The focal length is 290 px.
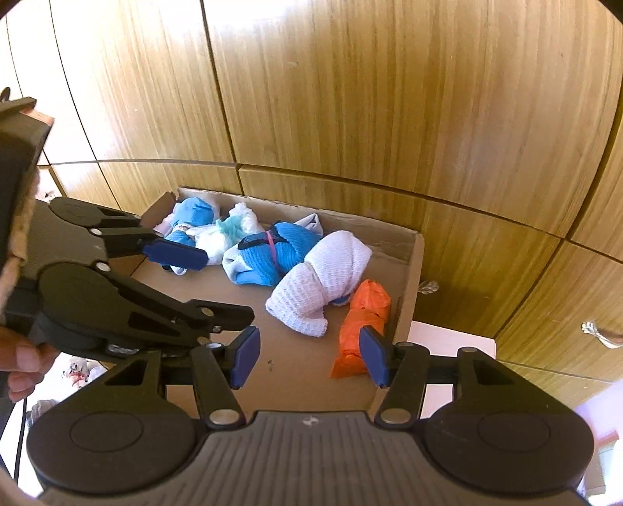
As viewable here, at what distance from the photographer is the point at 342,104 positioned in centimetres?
18.6

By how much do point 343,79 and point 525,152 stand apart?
5.44 inches

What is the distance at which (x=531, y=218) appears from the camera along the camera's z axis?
0.590ft

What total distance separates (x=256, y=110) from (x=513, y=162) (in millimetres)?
204

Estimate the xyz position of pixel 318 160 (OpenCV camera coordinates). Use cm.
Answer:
(0.9, -8.9, 23.3)

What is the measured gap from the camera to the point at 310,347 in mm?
220

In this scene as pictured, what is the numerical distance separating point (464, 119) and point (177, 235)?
269 millimetres

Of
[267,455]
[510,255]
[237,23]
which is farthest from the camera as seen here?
[510,255]

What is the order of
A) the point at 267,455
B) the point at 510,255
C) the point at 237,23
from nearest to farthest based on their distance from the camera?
1. the point at 267,455
2. the point at 237,23
3. the point at 510,255

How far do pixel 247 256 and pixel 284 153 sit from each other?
95 millimetres

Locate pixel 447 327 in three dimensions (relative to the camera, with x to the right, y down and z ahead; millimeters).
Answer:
(174, 75, 328)

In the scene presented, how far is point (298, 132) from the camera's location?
218 millimetres

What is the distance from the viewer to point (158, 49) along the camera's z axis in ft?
0.61

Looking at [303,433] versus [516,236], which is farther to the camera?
[516,236]

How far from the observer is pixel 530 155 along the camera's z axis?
0.15m

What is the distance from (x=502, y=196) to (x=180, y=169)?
1.085ft

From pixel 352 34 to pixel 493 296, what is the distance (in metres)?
0.27

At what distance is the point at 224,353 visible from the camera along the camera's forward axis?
0.305 feet

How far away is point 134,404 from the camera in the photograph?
5.4 cm

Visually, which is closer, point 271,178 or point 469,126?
point 469,126

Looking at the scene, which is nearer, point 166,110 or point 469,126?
point 469,126

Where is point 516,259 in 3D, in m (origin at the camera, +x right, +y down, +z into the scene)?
(0.190, -0.007, 0.214)

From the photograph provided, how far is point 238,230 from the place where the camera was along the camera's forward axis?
0.27 meters
